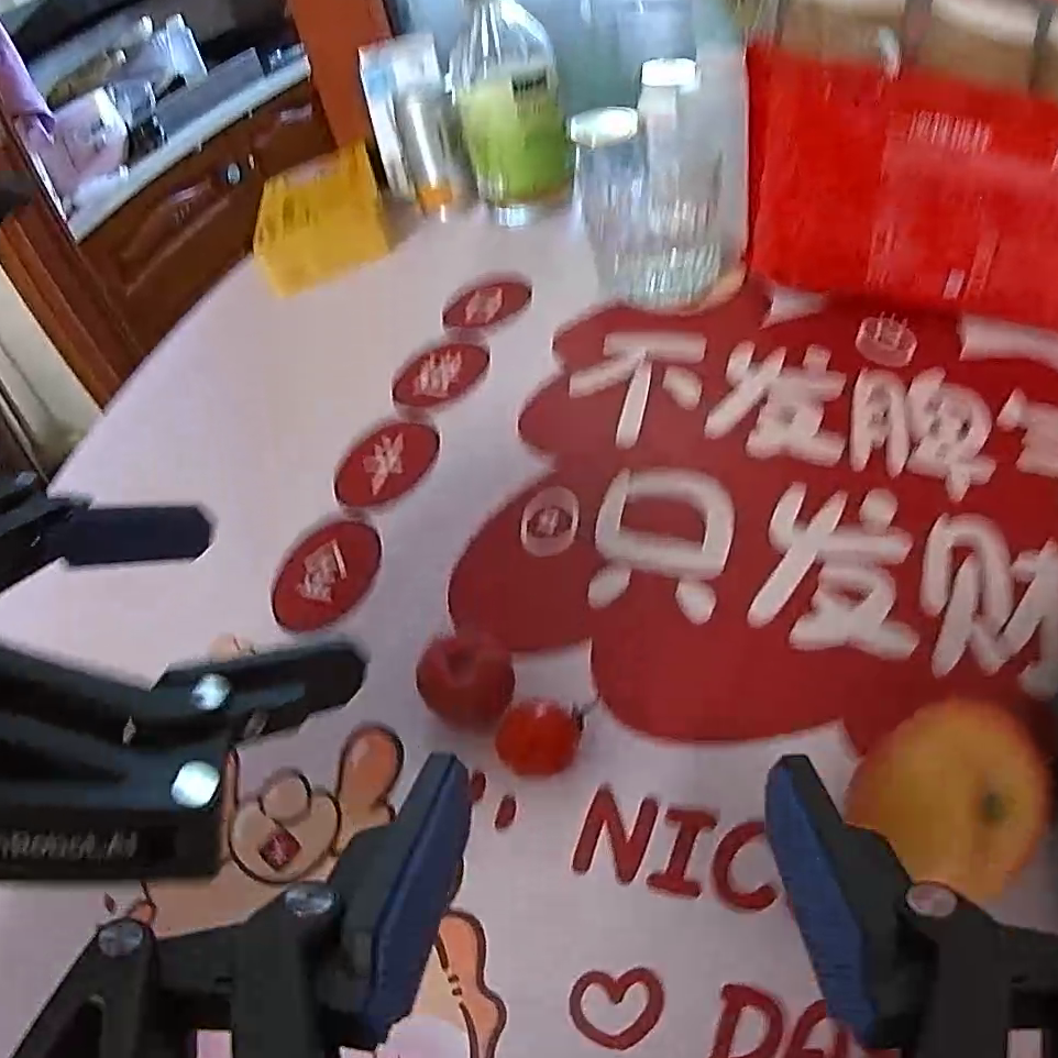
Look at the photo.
Compared to the smooth red tomato at pixel <538, 737>, is the large peach-coloured fruit at pixel <954, 786> more to the left or to the right in this photo? right
Is the measured width of the smooth red tomato at pixel <538, 737> below 5cm? Return a boolean. true
